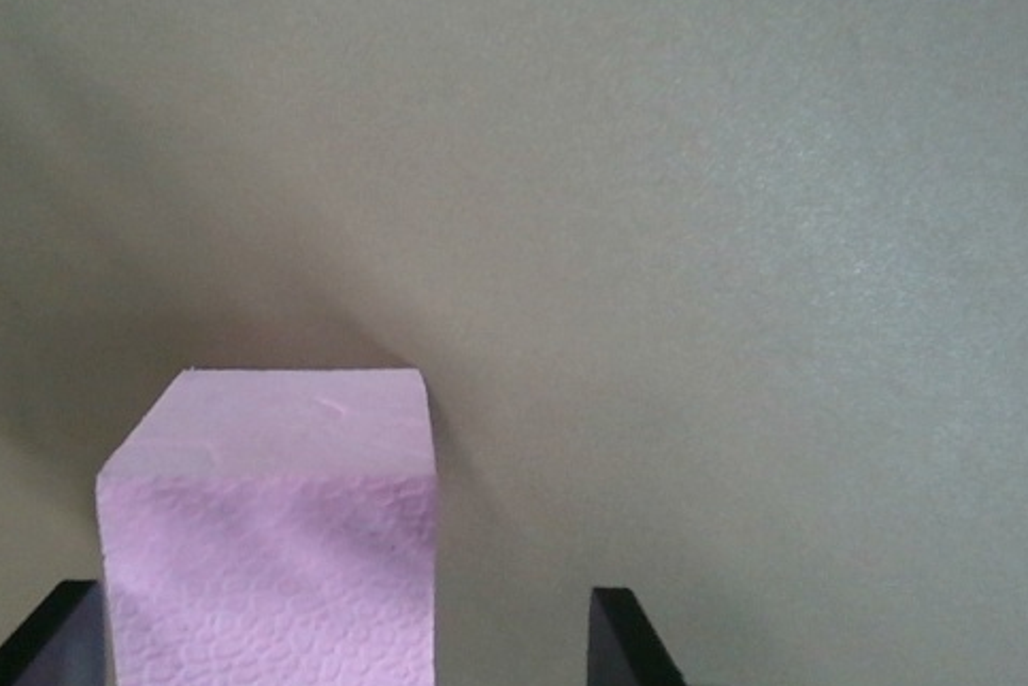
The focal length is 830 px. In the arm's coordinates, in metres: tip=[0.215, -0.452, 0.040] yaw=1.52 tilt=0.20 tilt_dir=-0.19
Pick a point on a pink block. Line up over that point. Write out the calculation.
Pink block: at (269, 499)
Where the gripper would land: (348, 628)
Error right in the picture ≈ -0.011 m
Error up in the picture ≈ 0.037 m
Picture right, in the arm's axes = (cos(yaw), sin(yaw)) = (cos(1.52), sin(1.52)) = (0.051, 0.999)
Picture up, in the arm's axes = (-sin(yaw), cos(yaw)) = (-0.999, 0.051)
Move = error right · picture right + error up · picture up = -0.011 · (0.051, 0.999) + 0.037 · (-0.999, 0.051) = (-0.038, -0.009) m
Goal = tip + move = (0.215, -0.452) + (-0.038, -0.009) = (0.177, -0.461) m
Length of the move = √((-0.038)² + (-0.009)²) = 0.039 m
Lined up to begin with (within 0.02 m)? 0.039 ≥ 0.02, so no
